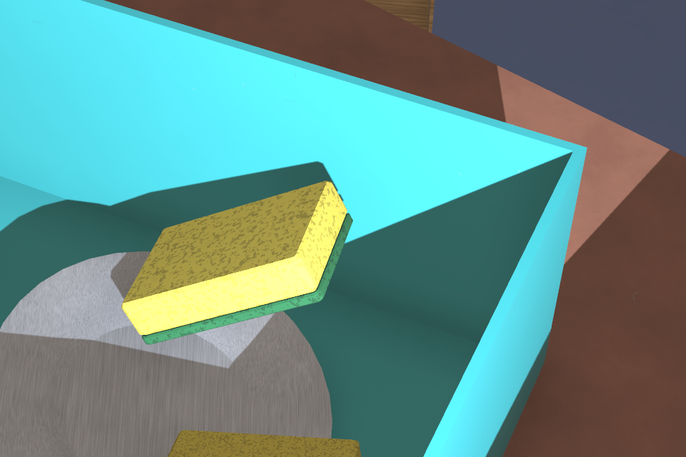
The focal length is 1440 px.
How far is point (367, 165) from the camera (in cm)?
77.8
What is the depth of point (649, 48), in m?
2.392
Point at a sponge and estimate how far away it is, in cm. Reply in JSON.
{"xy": [239, 264], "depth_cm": 72.8}
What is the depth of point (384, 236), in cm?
81.1
